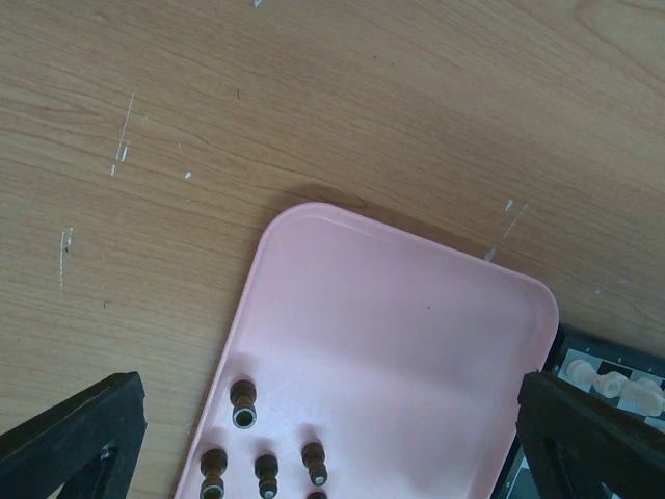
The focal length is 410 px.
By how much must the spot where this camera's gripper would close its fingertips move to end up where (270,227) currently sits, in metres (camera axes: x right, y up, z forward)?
(-0.034, 0.049, 0.141)

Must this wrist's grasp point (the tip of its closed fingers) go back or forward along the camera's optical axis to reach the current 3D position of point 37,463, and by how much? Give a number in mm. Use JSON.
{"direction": "back", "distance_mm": 33}

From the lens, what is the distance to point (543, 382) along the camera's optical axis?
84mm

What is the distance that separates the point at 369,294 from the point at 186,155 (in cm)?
14.1

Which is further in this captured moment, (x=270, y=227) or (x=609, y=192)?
(x=609, y=192)

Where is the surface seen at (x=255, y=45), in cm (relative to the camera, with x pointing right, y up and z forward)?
(-4.2, 11.8, 23.1)

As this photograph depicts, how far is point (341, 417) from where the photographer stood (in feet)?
0.907

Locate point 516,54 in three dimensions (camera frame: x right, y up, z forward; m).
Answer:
(0.124, 0.130, 0.266)

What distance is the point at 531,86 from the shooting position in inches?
10.69

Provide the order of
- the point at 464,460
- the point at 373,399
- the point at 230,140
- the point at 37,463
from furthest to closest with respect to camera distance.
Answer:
the point at 464,460 → the point at 373,399 → the point at 230,140 → the point at 37,463

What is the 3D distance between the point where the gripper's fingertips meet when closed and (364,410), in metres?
0.200

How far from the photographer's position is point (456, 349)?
11.33 inches

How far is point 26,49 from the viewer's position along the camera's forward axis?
0.208 meters

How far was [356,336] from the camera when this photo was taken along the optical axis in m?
0.270

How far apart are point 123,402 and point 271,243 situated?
165mm

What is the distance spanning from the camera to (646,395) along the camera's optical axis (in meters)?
0.279

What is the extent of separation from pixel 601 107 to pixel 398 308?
20.3 centimetres

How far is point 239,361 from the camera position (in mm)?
255

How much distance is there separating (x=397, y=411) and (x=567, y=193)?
0.198 meters

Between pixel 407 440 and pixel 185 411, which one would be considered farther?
pixel 407 440

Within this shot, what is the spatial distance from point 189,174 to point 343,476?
0.228 metres

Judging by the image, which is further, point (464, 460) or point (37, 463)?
point (464, 460)

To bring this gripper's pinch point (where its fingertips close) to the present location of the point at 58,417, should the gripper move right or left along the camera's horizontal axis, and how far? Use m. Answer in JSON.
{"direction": "left", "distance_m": 0.047}

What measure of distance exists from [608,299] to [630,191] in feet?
0.275

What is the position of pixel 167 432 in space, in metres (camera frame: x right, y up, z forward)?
(-0.101, -0.114, 0.254)

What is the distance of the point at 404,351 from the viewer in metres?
0.279

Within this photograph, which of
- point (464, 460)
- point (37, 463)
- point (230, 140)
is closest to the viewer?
point (37, 463)
